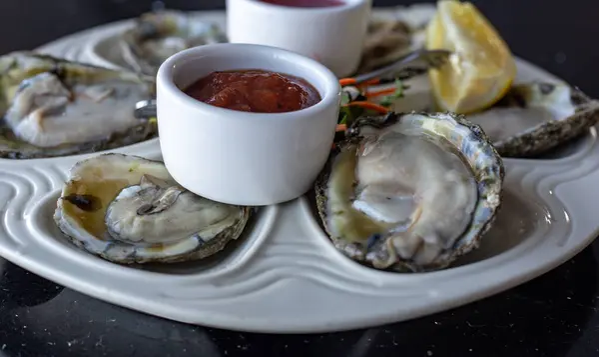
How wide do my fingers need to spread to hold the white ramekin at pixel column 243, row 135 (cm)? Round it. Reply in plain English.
Edge to edge, the white ramekin at pixel column 243, row 135 spans 6cm.

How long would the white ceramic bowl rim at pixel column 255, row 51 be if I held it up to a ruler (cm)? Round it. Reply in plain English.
The longest measurement of the white ceramic bowl rim at pixel column 255, row 51 is around 6cm.

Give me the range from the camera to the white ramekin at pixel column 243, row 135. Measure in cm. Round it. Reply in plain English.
The camera's distance to the white ramekin at pixel column 243, row 135 comes out to 36cm.

